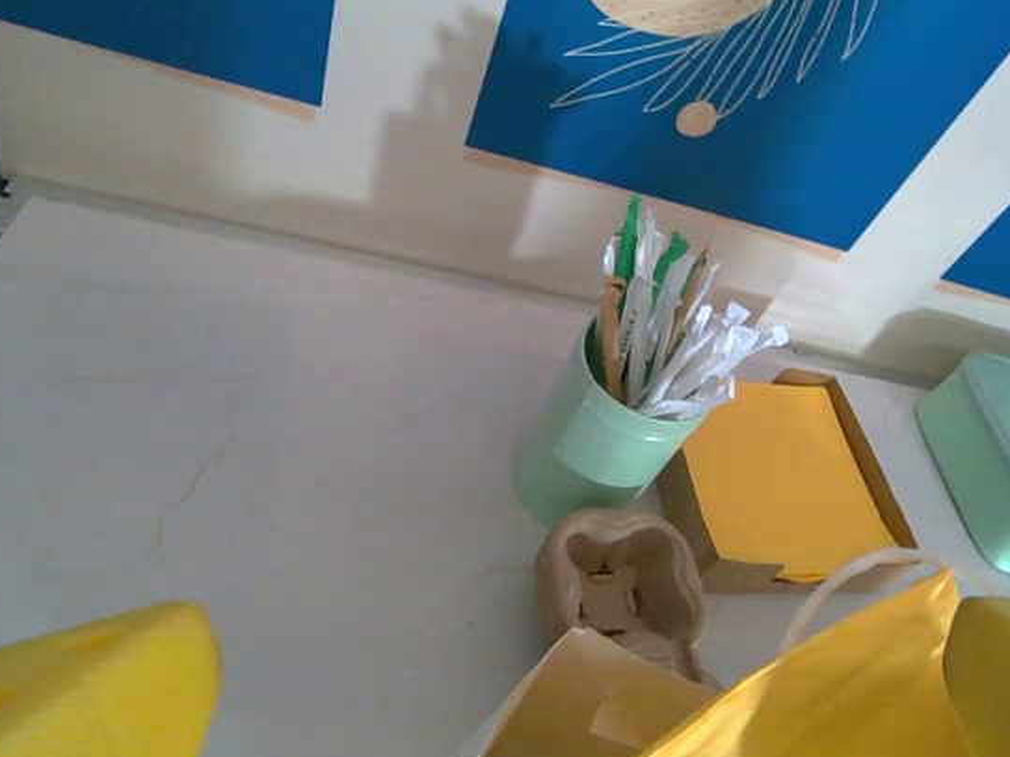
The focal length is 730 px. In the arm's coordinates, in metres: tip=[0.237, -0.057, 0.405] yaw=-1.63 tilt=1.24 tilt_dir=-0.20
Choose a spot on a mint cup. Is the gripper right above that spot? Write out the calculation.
Mint cup: pixel (590, 452)
Where the gripper would land: below the picture
Gap right in the picture ~ 0.122 m
Gap up in the picture ~ 0.270 m
Picture right, in the arm's axes = (cos(yaw), sin(yaw)) = (cos(-1.63), sin(-1.63)) = (-0.059, -0.998)
Picture up, in the arm's axes = (-sin(yaw), cos(yaw)) = (0.998, -0.059)
Move = gap right * picture right + gap up * picture up = 0.122 * (-0.059, -0.998) + 0.270 * (0.998, -0.059) = (0.262, -0.138) m
Target = tip + move = (0.237, -0.057) + (0.262, -0.138) = (0.499, -0.195) m
Distance to move = sqrt(0.262**2 + (-0.138)**2) = 0.296 m
Lined up (within 0.02 m)? 0.296 >= 0.02, so no
